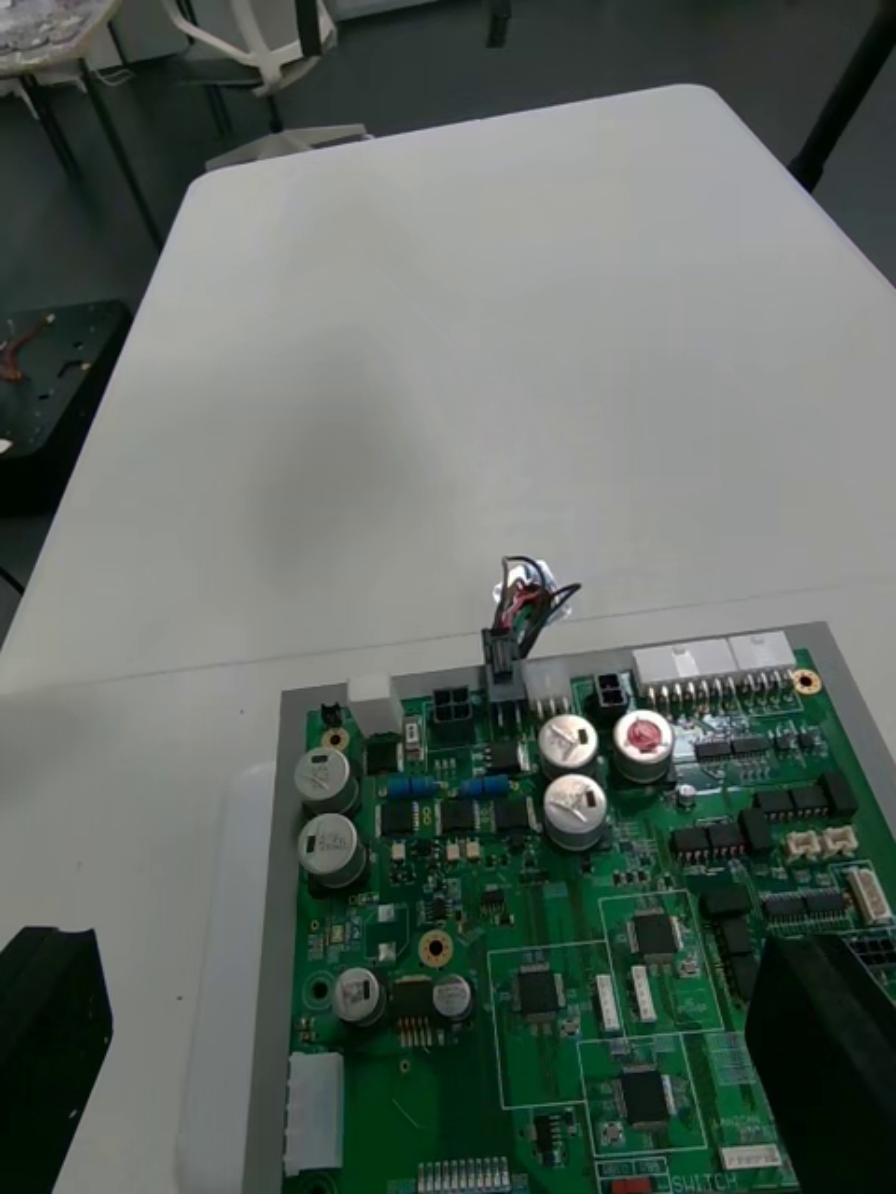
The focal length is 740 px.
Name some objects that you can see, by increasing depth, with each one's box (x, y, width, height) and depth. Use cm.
- green circuit board: [284, 675, 612, 519], 19.4 cm
- black cable connector: [482, 629, 44, 78], 24.1 cm
- white chair: [161, 0, 207, 170], 249.8 cm

